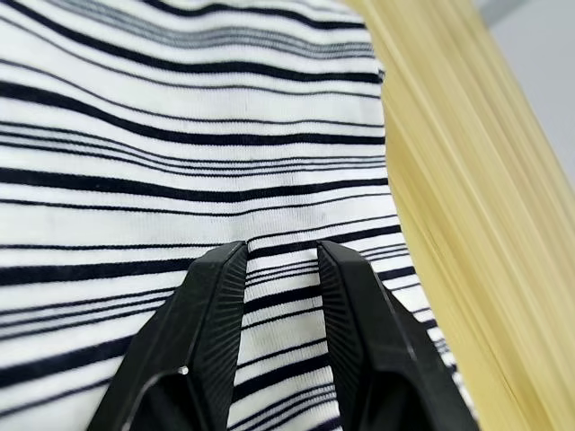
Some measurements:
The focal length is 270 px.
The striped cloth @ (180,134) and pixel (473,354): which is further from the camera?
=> Pixel (473,354) is further away.
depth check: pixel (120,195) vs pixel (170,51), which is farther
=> Pixel (170,51) is farther.
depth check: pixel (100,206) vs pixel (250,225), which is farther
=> Pixel (250,225) sits farther back.
